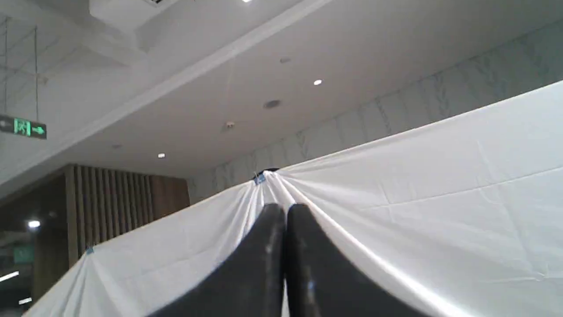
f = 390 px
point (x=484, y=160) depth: 1.22m
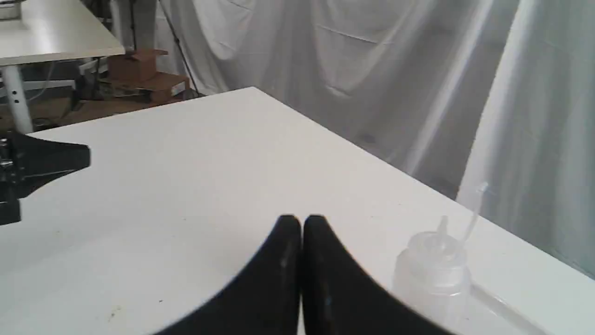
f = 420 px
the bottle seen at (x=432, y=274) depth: 0.39m
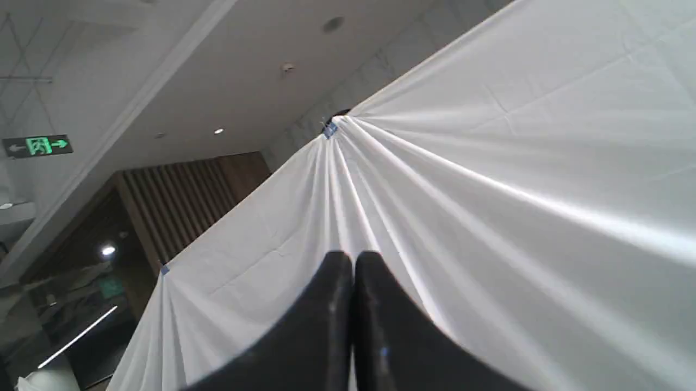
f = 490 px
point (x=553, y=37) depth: 1.14m
